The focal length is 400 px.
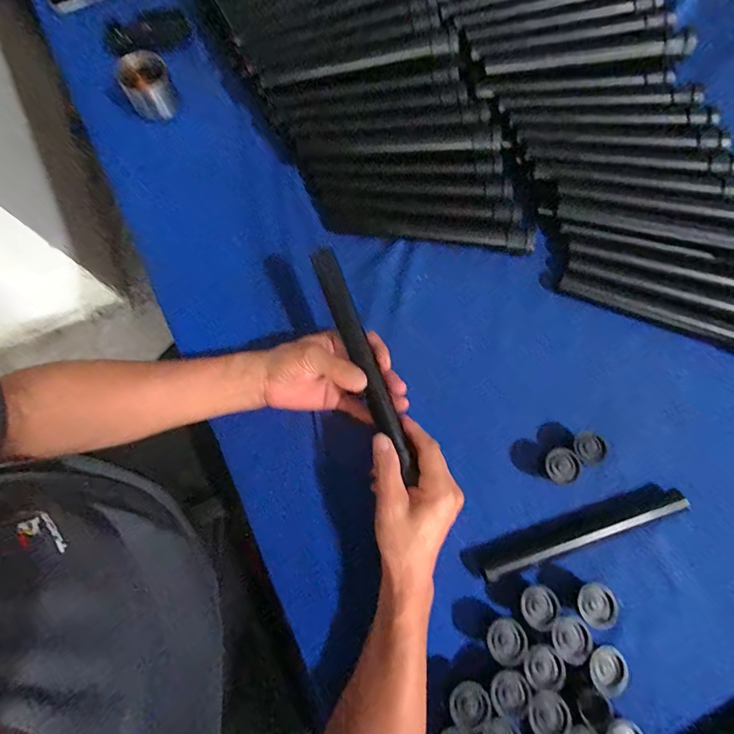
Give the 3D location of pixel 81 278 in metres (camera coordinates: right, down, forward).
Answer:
(-0.764, -0.238, 1.077)

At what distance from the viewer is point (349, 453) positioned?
1.467 feet

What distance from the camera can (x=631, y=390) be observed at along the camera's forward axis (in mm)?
466

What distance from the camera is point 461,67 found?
50.9cm

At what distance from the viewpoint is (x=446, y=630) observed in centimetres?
39.2

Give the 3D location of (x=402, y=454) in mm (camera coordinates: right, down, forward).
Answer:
(33, 82, 376)

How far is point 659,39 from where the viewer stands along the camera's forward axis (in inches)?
19.54

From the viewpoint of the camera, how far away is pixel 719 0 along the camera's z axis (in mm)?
610

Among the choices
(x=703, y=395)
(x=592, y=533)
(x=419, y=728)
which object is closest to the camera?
(x=419, y=728)

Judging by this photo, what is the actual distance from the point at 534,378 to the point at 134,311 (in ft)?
3.784

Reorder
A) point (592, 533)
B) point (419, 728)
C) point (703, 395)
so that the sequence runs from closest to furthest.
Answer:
point (419, 728) < point (592, 533) < point (703, 395)

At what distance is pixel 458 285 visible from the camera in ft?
1.621

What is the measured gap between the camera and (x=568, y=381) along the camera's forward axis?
47.5 centimetres

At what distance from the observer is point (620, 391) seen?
0.467 m

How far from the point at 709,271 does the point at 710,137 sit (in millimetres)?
164

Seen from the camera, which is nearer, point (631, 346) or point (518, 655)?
point (518, 655)

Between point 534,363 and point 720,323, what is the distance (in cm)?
20.9

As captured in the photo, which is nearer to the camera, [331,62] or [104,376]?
[104,376]

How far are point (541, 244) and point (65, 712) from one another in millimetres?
566

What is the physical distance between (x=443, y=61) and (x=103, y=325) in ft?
3.694

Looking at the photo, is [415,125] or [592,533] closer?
[592,533]

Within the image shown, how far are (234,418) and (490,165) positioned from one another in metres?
0.434

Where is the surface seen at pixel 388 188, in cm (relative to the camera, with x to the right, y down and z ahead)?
(2.7, -22.5, 50.8)
